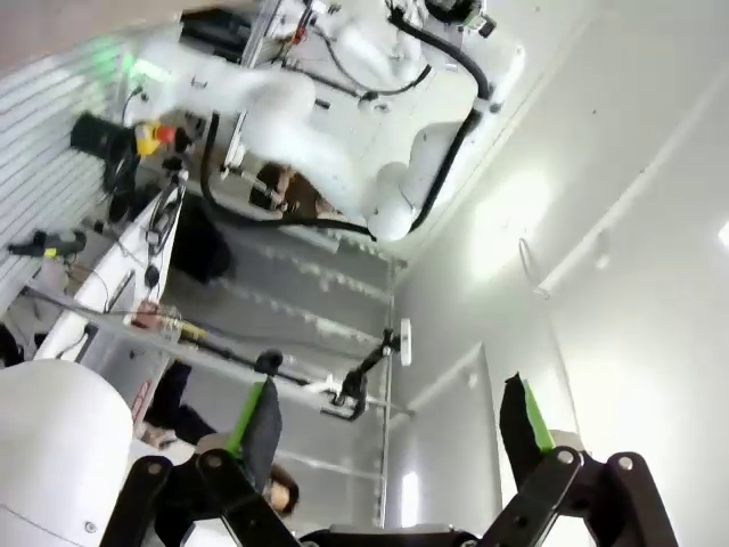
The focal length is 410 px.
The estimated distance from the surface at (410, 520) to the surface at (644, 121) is 9 feet.
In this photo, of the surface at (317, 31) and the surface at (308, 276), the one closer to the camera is the surface at (317, 31).
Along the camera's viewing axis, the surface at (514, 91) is 11 feet out.
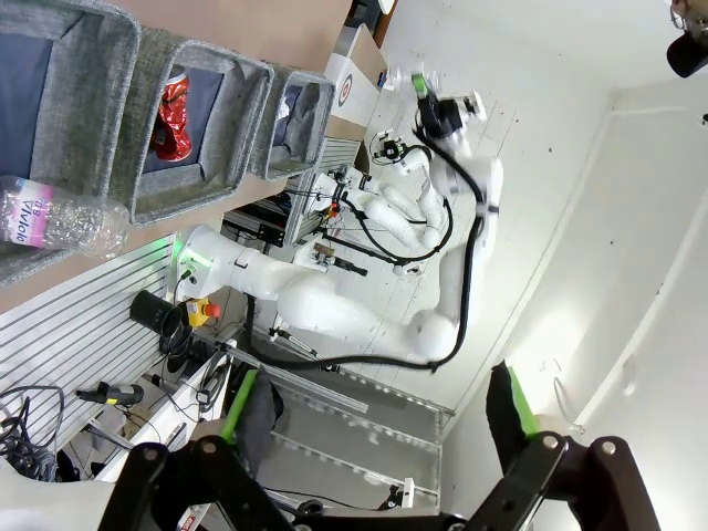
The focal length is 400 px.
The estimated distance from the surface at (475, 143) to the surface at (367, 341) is 10 feet.
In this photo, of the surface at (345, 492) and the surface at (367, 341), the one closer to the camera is the surface at (367, 341).
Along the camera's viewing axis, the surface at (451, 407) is 14 feet out.
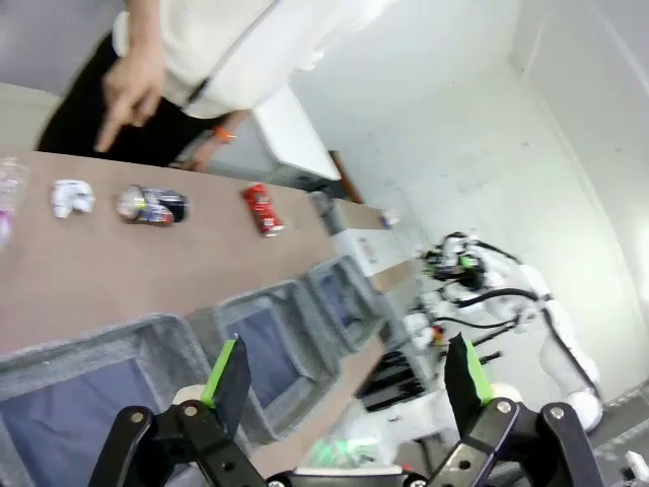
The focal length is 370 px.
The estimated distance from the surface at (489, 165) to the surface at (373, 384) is 8 feet.
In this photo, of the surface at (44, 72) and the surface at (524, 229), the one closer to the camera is the surface at (44, 72).
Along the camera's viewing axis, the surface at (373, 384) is 8 feet out.
